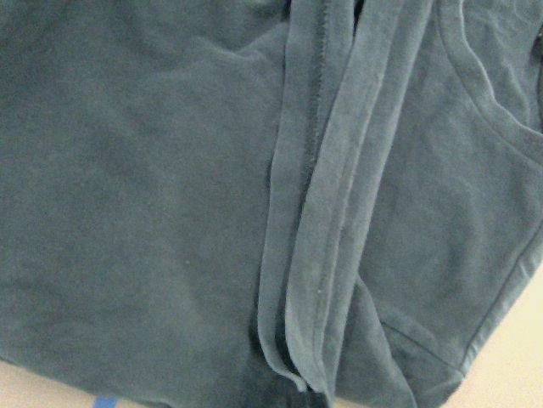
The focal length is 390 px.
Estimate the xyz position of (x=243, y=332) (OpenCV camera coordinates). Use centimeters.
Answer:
(-1.4, 6.2, 18.8)

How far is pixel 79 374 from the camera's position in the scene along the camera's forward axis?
0.171m

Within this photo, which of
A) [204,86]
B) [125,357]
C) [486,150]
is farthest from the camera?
[486,150]

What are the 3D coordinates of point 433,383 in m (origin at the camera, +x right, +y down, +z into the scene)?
(0.084, 0.094, 0.204)

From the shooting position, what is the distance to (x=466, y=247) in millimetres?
216

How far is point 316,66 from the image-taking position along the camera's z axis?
0.675ft

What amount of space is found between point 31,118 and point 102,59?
0.044 meters

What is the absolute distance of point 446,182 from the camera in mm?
219

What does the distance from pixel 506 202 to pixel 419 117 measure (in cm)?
6.9

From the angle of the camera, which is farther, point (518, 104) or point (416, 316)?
point (518, 104)

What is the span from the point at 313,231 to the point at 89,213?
0.107 m

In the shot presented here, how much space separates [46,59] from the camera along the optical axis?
192mm

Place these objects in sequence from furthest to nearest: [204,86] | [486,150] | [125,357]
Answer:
[486,150] > [204,86] > [125,357]

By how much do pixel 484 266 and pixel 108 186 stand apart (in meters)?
0.202

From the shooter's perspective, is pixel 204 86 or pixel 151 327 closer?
pixel 151 327

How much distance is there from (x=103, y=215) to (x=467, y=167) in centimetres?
19.5

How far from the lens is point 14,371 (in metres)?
0.178

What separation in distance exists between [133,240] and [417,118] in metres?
0.165

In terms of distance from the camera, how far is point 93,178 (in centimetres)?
18.8

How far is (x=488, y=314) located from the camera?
0.213 m

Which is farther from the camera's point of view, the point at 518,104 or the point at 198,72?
the point at 518,104

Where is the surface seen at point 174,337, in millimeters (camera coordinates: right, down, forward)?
(-45, 61, 178)

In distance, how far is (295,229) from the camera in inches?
7.86
